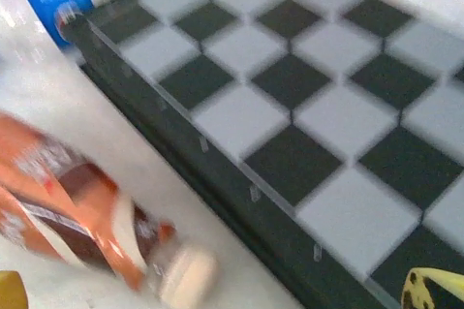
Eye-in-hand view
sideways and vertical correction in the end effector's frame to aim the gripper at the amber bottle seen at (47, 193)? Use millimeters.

The gripper should go 78 millimeters to the left and 28 millimeters down.

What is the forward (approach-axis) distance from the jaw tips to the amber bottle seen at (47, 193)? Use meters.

It's 0.085 meters.

